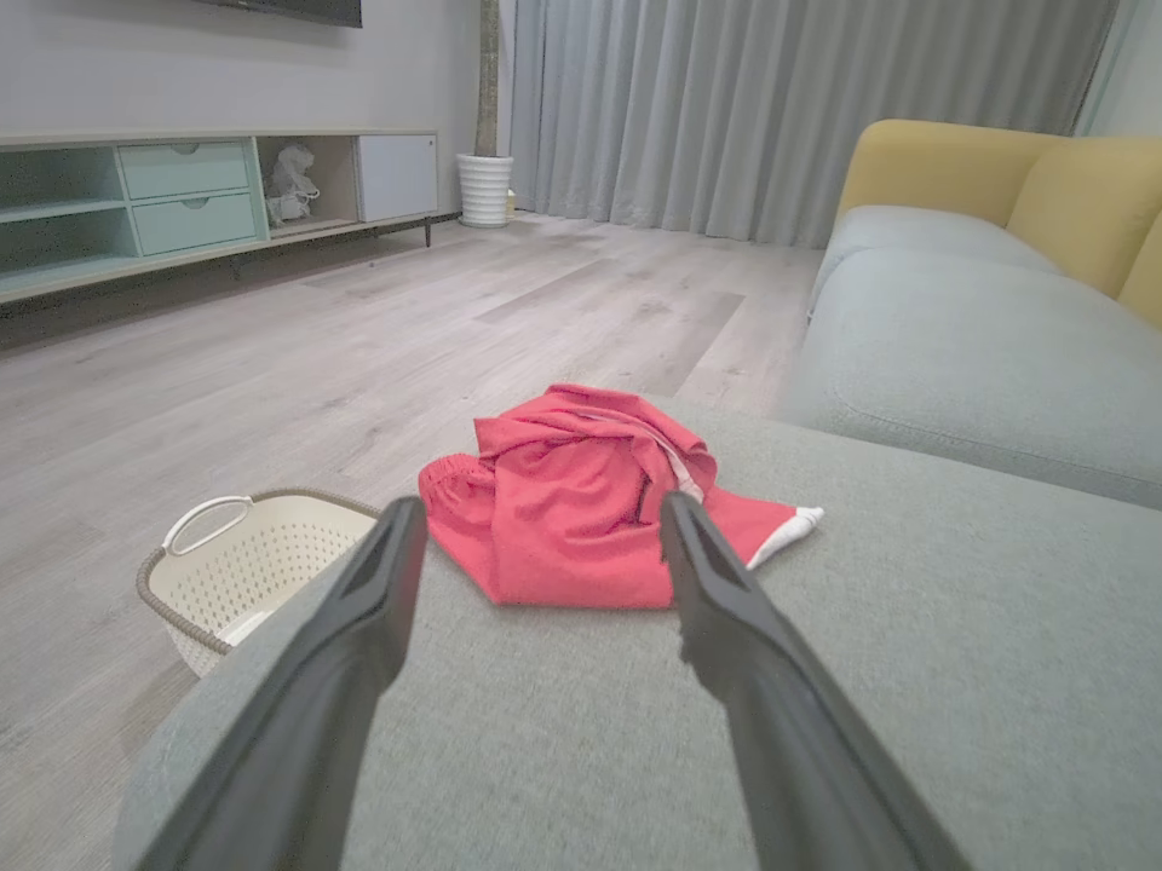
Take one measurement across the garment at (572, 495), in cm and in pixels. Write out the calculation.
Physical span: about 22.5 cm
Opposite edges: (420, 489), (782, 504)
Span in pixels = sqrt((782 - 420)^2 + (504 - 489)^2) = 362 px
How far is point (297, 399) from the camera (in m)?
1.349
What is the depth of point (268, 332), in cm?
174.1
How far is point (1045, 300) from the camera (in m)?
1.005
